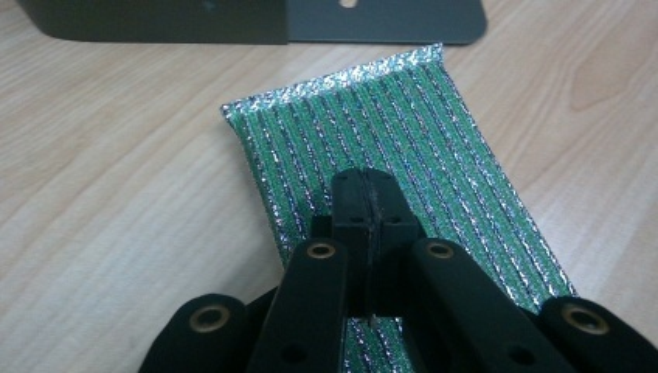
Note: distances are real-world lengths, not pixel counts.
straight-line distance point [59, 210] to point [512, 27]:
0.220 m
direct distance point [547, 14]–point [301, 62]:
0.135 m
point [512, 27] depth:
0.173 m
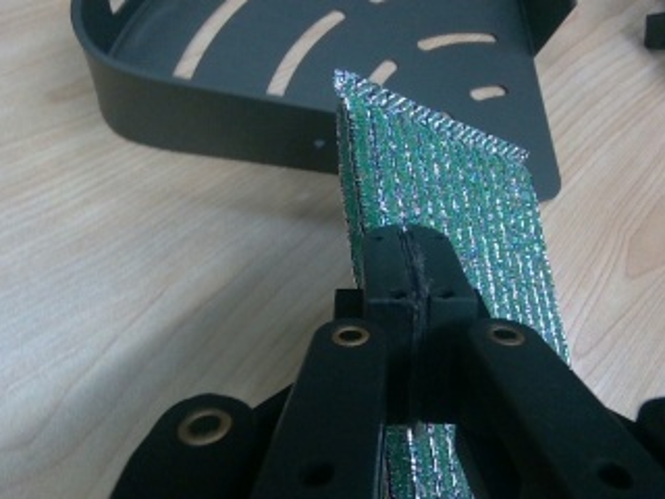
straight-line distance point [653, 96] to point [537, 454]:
0.323 m
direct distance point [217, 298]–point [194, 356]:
0.022 m
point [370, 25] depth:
0.245 m
